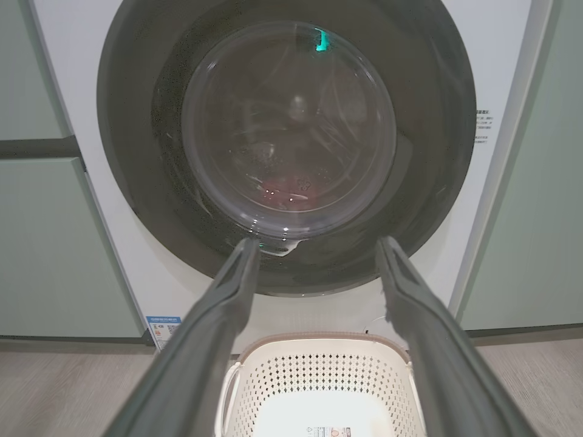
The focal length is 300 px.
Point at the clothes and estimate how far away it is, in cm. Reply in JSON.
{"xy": [286, 189], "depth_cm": 47.7}
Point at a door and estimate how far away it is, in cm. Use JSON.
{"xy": [318, 242], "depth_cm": 47.1}
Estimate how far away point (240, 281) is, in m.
0.090
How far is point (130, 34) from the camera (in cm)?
31.6
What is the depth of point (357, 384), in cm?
56.7
